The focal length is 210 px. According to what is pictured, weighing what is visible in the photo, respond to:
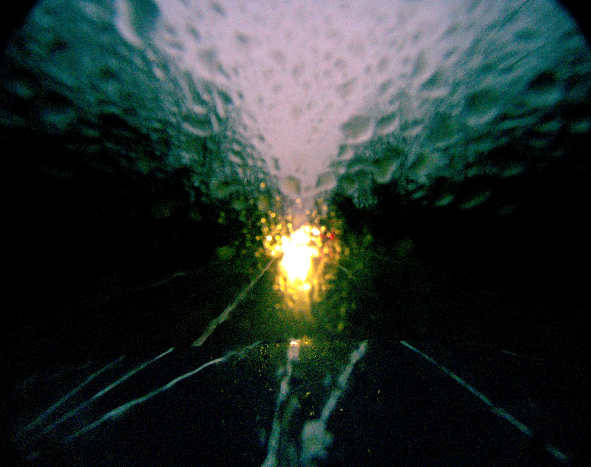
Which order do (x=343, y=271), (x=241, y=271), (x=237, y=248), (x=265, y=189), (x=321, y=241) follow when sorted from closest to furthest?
(x=343, y=271), (x=241, y=271), (x=321, y=241), (x=237, y=248), (x=265, y=189)

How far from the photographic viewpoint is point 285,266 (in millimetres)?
10382

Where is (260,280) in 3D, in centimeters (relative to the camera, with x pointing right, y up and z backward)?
(-135, -165, -766)

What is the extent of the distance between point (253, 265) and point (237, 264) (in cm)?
161

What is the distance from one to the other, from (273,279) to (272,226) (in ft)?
203

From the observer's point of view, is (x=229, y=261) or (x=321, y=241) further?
(x=321, y=241)

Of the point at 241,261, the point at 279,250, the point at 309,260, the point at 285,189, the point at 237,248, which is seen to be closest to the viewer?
the point at 309,260

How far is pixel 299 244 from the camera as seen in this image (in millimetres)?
25192

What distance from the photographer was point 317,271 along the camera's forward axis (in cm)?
901

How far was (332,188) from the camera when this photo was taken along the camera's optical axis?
230 ft

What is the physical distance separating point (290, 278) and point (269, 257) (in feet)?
26.4

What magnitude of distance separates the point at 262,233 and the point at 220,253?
30.3m

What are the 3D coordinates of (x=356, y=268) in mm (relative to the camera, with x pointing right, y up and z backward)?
(2836, -1533, -9844)

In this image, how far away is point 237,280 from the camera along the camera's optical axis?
8041mm

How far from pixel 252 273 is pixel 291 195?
64.4 meters

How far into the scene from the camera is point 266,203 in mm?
46153

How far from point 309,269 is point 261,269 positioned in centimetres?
237

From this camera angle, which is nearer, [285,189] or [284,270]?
[284,270]

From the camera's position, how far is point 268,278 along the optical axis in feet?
26.0

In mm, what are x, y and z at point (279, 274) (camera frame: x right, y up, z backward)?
(-707, -1610, -8644)

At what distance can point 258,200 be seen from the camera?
4415 cm

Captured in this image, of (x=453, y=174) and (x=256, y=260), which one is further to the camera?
(x=453, y=174)

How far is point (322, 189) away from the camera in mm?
71224
